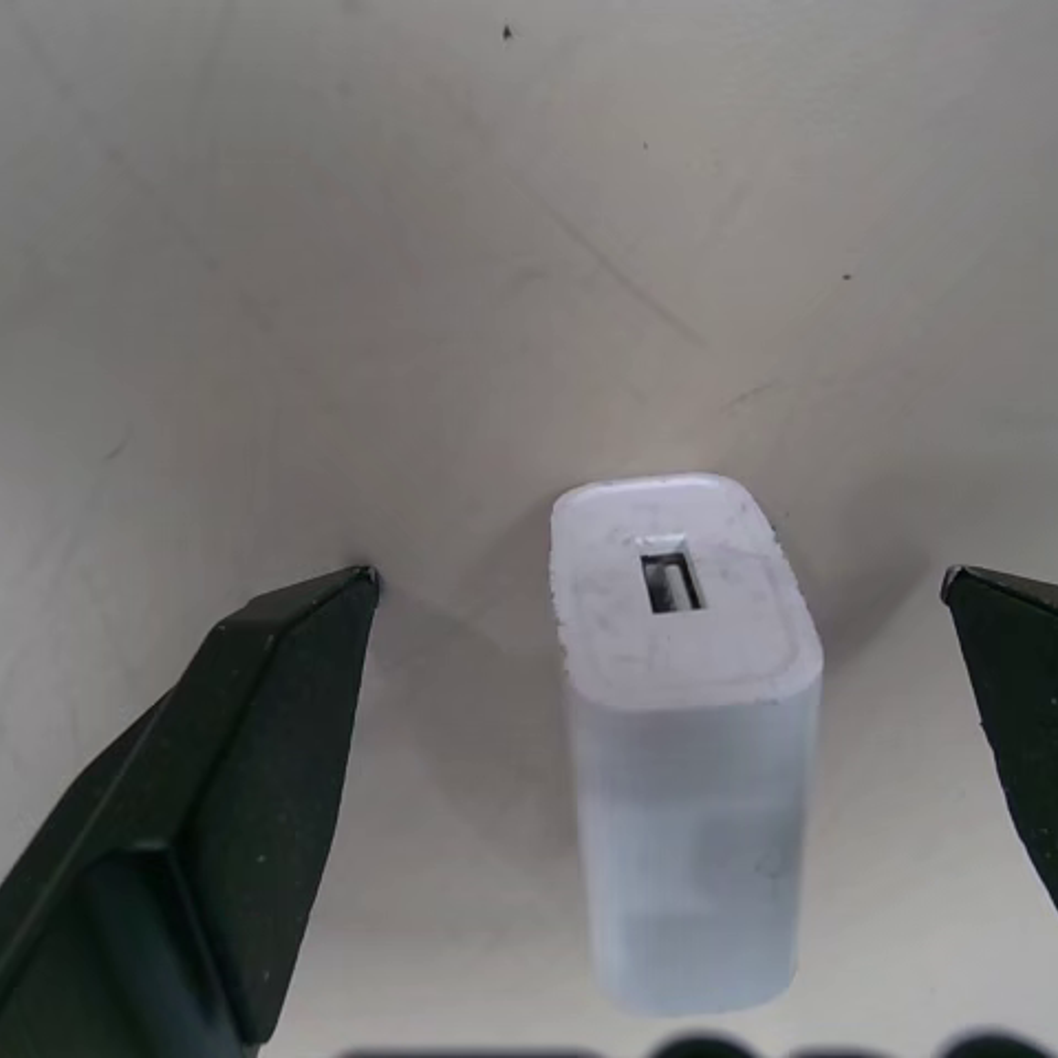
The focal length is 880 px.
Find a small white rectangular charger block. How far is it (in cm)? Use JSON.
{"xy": [688, 638], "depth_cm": 8.1}
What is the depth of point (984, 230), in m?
0.089
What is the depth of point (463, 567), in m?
0.104
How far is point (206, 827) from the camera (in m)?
0.061
